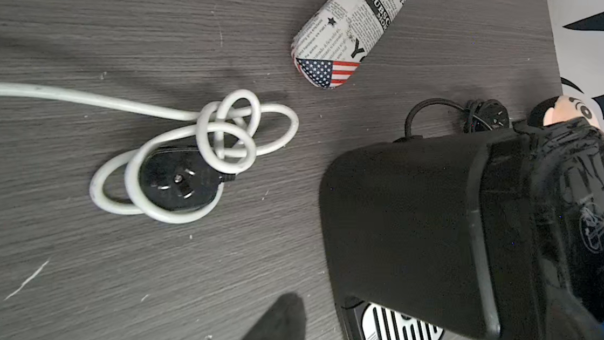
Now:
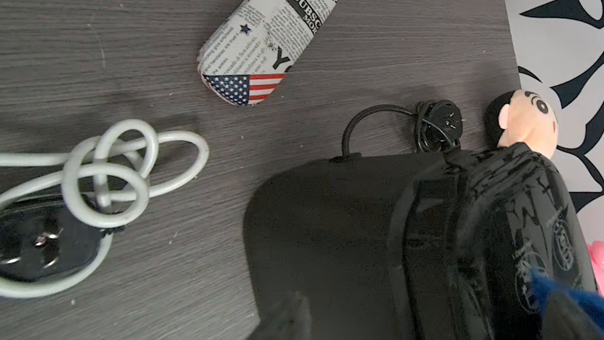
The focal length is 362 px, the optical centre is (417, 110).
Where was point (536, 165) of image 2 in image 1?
[595, 137]
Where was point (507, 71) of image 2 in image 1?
[550, 79]
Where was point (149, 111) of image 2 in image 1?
[252, 87]
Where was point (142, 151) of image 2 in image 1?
[247, 118]
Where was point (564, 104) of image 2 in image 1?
out of view
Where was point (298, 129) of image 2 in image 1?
[365, 114]
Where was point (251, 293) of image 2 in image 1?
[322, 253]
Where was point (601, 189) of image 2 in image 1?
out of view
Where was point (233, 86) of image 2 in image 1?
[320, 69]
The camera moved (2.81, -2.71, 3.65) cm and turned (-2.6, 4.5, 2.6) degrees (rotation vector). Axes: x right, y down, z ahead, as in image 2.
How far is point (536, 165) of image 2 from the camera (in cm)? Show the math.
Match in image 1: (595, 137)
Lens distortion: small
With the camera's turn undone = (595, 137) rotated by (2.6, -4.5, -2.6) degrees = (561, 113)
Parallax in y = 113 - 165 = -52 px
Pixels from centre = 113 - 110 = 3 px
Depth = (focal length * move down - pixels from centre * move ahead) / parallax = (362 * (-2.71) - 3 * 3.65) / (-52) = (-981.02 - 10.95) / (-52) = -991.97 / (-52) = 19.1 cm
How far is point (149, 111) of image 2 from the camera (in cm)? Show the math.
Match in image 1: (252, 87)
Lens distortion: small
With the camera's turn undone = (252, 87) rotated by (2.6, -4.5, -2.6) degrees = (214, 78)
Parallax in x = 214 - 149 = 65 px
Pixels from centre = 214 - 417 = -203 px
Depth = (focal length * move right - pixels from centre * move ahead) / parallax = (362 * 2.81 - (-203) * 3.65) / 65 = (1017.22 - (-740.95)) / 65 = 1758.17 / 65 = 27.0 cm
